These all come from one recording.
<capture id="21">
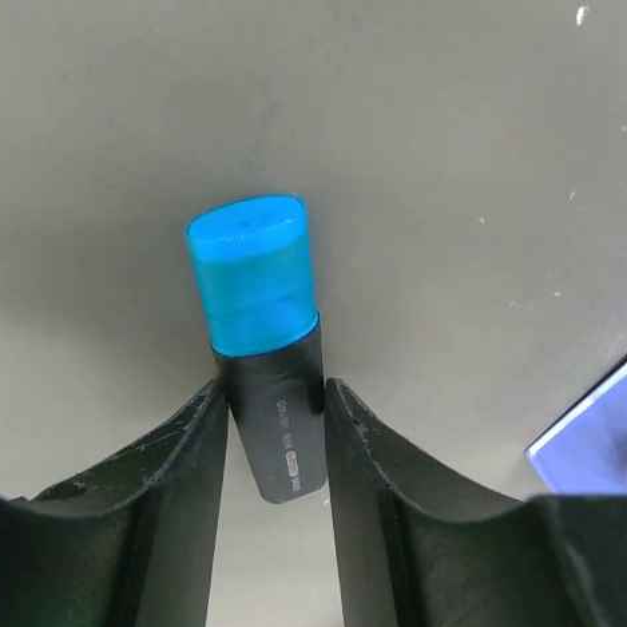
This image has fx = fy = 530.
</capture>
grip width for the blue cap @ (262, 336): 25 millimeters
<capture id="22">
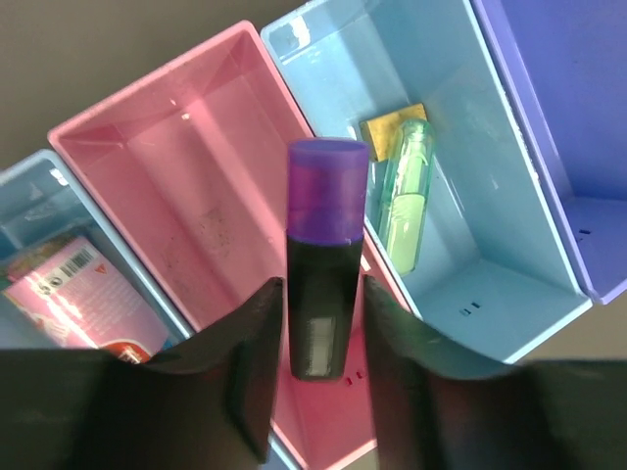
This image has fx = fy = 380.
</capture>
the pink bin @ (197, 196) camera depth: 196 millimeters
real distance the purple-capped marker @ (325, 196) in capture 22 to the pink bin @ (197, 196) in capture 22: 106 millimeters
